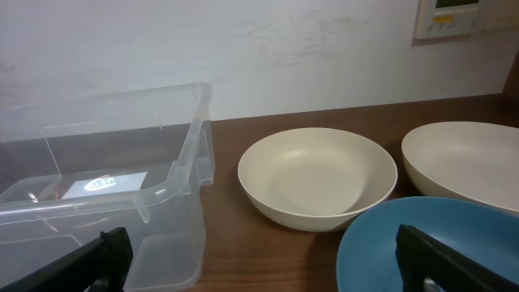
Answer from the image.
Turn this picture through a half turn: is the container near (107, 156) then on the left or right of it?
(A) left
(B) right
(B) right
In a 1x2 grid whose cells are indexed by increasing x, which cell contains the blue bowl near (473, 227), column 1 or column 0?
(A) column 0
(B) column 1
(B) column 1
